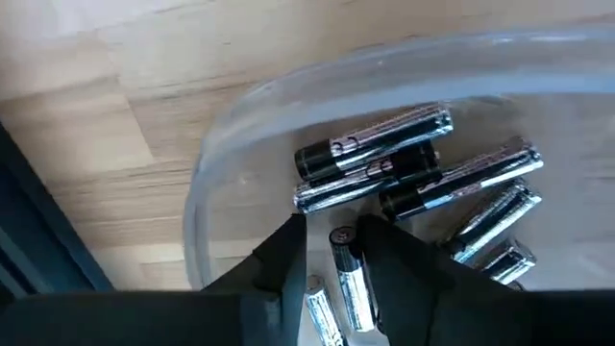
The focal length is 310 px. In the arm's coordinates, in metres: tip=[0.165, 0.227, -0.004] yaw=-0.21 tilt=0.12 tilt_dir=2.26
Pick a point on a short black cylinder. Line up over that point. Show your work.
Short black cylinder: pixel (342, 235)
Spot straight below the gripper: (338, 229)
Error right in the image ≈ 0.001 m
Error up in the image ≈ 0.001 m
Image right, in the arm's axes = (cos(yaw), sin(yaw)) = (cos(-0.21), sin(-0.21)) = (0.978, -0.208)
Image up, in the arm's axes = (-sin(yaw), cos(yaw)) = (0.208, 0.978)
Move = error right × image right + error up × image up = 0.001 × (0.978, -0.208) + 0.001 × (0.208, 0.978) = (0.001, 0.001) m
Target = tip + move = (0.165, 0.227) + (0.001, 0.001) = (0.166, 0.228) m
Distance to move = √(0.001² + 0.001²) = 0.001 m
Already lined up (within 0.02 m)? 0.001 < 0.02, so yes
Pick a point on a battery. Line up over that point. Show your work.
Battery: pixel (421, 123)
Spot straight below the gripper: (338, 229)
Error right in the image ≈ 0.021 m
Error up in the image ≈ 0.038 m
Image right, in the arm's axes = (cos(yaw), sin(yaw)) = (cos(-0.21), sin(-0.21)) = (0.978, -0.208)
Image up, in the arm's axes = (-sin(yaw), cos(yaw)) = (0.208, 0.978)
Move = error right × image right + error up × image up = 0.021 × (0.978, -0.208) + 0.038 × (0.208, 0.978) = (0.028, 0.033) m
Target = tip + move = (0.165, 0.227) + (0.028, 0.033) = (0.193, 0.260) m
Distance to move = √(0.028² + 0.033²) = 0.043 m
Already lined up (within 0.02 m)? 0.043 ≥ 0.02, so no
